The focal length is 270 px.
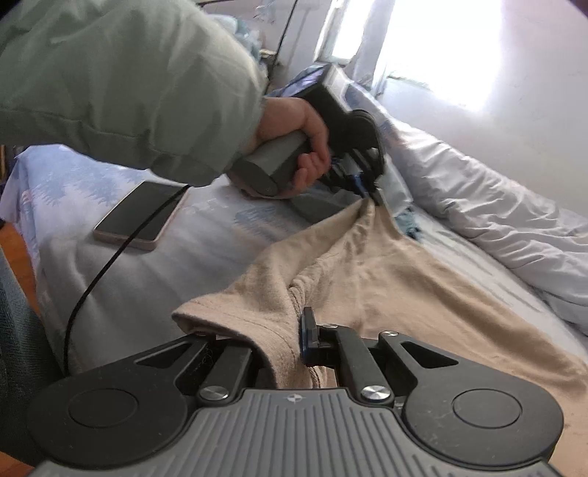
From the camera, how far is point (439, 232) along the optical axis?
1.987 ft

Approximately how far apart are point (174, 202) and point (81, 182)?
18.0 centimetres

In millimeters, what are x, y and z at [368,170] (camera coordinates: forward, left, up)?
(319, -91, 96)

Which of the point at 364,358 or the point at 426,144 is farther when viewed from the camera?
the point at 426,144

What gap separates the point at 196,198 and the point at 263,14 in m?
1.74

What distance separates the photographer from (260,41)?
144.4 cm

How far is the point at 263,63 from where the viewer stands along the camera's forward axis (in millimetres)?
1374

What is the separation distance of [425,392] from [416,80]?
1.65 metres

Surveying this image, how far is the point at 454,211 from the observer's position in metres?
0.67

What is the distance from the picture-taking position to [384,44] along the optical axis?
3.467 feet

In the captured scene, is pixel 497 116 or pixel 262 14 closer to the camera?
pixel 497 116

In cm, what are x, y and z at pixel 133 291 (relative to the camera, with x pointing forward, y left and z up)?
(20.3, 13.6, -3.7)

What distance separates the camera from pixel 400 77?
124.1 centimetres

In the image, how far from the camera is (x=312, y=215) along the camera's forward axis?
15.54 inches

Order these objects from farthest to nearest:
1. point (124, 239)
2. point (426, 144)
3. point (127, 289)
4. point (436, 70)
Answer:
point (436, 70), point (426, 144), point (124, 239), point (127, 289)

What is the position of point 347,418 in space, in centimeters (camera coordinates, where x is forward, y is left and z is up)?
(4.8, -1.1, -3.5)

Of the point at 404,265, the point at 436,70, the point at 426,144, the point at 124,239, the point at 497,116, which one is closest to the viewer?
the point at 124,239

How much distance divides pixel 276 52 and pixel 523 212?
4.931 ft

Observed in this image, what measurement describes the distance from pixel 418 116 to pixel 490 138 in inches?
15.94

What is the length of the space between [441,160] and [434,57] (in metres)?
0.89

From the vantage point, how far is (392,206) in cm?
43.7

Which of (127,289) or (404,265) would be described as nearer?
(127,289)

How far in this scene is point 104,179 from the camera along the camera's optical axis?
350 mm
